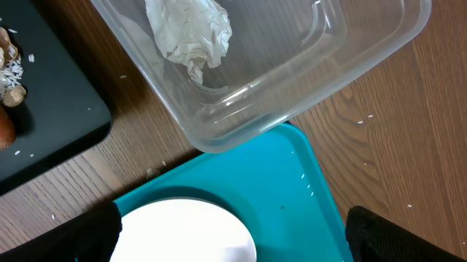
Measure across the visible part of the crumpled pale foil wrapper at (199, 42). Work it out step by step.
True span: about 6.0 cm
Endpoints: (155, 42), (228, 42)
Span in pixels = 228 - 155 = 73 px
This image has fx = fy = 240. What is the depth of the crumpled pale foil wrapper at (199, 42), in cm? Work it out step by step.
Distance = focal length * true span / span in pixels = 240 * 6.0 / 73 = 19.7 cm
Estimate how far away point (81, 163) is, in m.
0.25
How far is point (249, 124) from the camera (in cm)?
17.0
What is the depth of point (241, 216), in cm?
29.7
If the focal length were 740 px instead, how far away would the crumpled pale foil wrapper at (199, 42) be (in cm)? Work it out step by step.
Distance = focal length * true span / span in pixels = 740 * 6.0 / 73 = 60.8 cm
